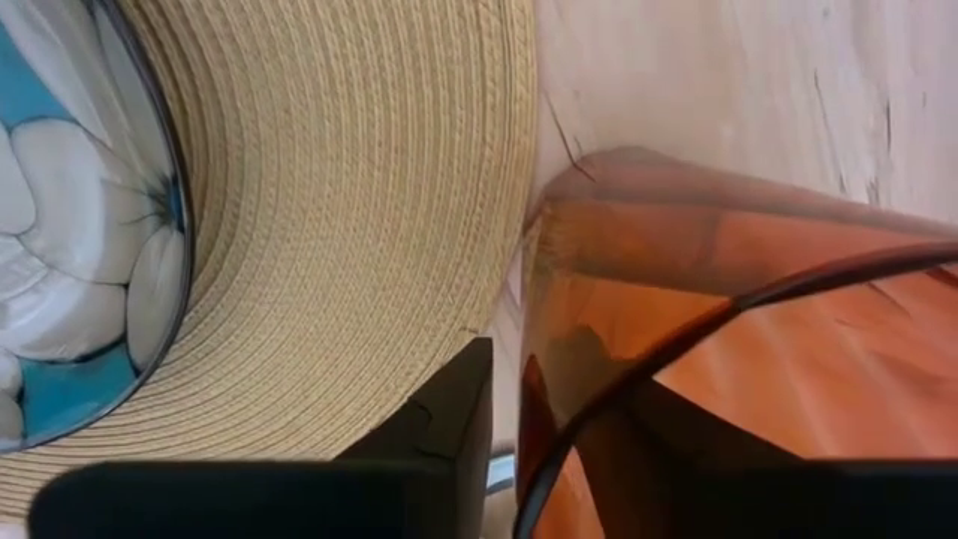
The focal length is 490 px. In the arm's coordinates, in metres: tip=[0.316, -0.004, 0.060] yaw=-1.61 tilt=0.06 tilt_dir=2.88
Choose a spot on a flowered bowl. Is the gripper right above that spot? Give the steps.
Flowered bowl: at (95, 216)
Going straight down, the gripper lands at: (516, 250)
Gap right in the image: about -0.132 m
Gap up in the image: about 0.018 m
Image right, in the arm's axes = (cos(yaw), sin(yaw)) = (cos(-1.61), sin(-1.61)) = (-0.039, -0.999)
Image up, in the arm's axes = (-sin(yaw), cos(yaw)) = (0.999, -0.039)
Move = gap right * image right + gap up * image up = -0.132 * (-0.039, -0.999) + 0.018 * (0.999, -0.039) = (0.023, 0.131) m
Goal = tip + move = (0.316, -0.004) + (0.023, 0.131) = (0.339, 0.127) m
Length of the move = sqrt(0.023^2 + 0.131^2) = 0.133 m
Lined up (within 0.02 m)? 0.133 >= 0.02, so no
